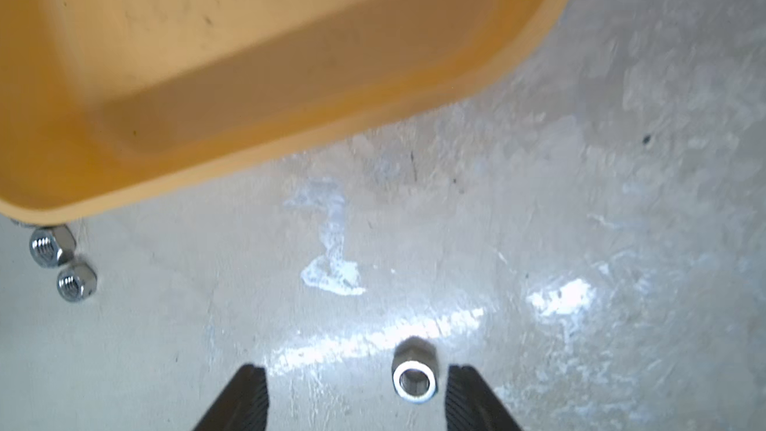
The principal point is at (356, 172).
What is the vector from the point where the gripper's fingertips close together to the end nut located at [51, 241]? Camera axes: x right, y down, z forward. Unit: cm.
(-18.2, -1.1, 13.8)
